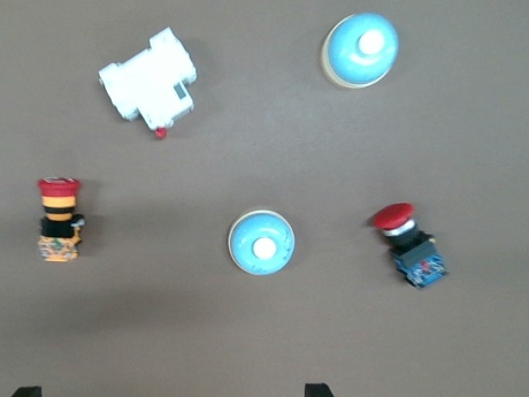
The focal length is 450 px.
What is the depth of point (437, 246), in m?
0.441
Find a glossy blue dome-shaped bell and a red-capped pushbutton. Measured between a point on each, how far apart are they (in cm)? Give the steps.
Glossy blue dome-shaped bell: at (362, 45), depth ≈ 37.9 cm
Red-capped pushbutton: at (392, 216), depth ≈ 41.3 cm
Offset in the image plane ≈ 15.1 cm
Depth offset = 41.3 - 37.9 = 3.4 cm
Distance = √(offset in the image plane² + depth offset²) = √(15.1² + 3.4²) = 15.5 cm
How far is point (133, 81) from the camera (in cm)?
38.9
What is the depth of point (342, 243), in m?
0.443
